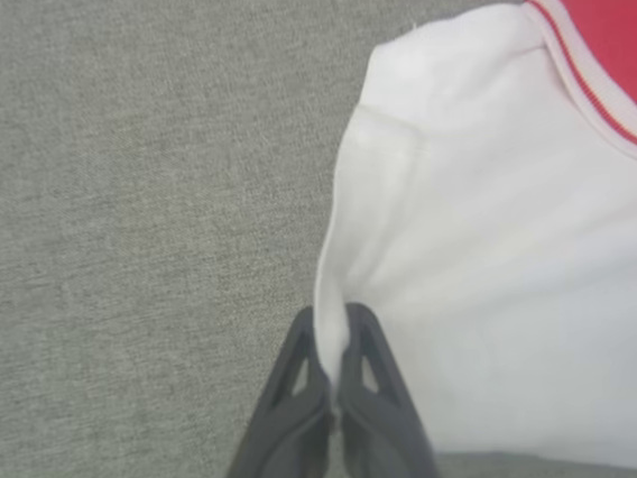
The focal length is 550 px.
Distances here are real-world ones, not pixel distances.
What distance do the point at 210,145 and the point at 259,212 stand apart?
0.030m

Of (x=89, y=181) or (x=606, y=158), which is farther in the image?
(x=89, y=181)

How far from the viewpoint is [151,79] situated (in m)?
0.196

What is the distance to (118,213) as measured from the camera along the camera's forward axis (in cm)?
17.7

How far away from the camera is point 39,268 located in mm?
172

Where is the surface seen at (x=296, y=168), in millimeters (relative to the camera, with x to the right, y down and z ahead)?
(-7, -22, 181)

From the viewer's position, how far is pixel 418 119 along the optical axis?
0.160 metres

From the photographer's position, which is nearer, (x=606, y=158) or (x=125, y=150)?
(x=606, y=158)

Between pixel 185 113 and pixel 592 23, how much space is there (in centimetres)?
13.8

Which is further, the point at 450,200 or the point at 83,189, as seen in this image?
the point at 83,189

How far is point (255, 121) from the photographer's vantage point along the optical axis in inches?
7.41

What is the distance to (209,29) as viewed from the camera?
8.05 inches

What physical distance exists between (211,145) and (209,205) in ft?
0.071

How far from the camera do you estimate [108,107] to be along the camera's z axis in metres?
0.193

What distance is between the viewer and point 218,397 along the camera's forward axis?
15.7cm

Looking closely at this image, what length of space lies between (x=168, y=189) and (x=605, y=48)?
0.147 metres

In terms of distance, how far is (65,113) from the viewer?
7.58 inches

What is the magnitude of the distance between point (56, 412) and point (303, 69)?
5.27 inches

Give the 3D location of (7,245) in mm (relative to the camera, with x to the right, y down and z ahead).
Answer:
(-96, 2, 175)

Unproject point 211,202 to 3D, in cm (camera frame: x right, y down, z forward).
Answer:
(-3.3, -1.1, 17.7)
